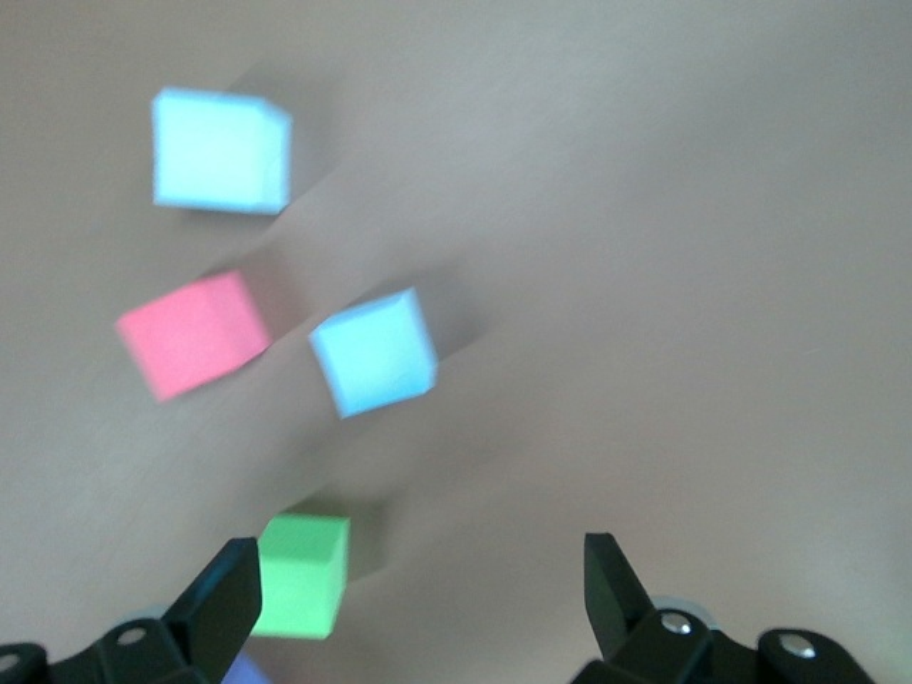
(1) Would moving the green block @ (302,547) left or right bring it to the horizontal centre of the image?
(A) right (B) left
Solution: A
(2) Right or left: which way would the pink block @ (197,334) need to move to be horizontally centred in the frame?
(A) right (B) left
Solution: A
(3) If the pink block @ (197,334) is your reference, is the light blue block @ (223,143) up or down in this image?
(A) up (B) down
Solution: A
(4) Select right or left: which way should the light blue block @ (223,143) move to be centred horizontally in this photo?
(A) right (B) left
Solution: A
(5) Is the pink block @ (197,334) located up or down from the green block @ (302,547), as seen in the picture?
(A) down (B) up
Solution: B
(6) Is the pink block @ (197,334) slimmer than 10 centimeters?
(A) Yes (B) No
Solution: A
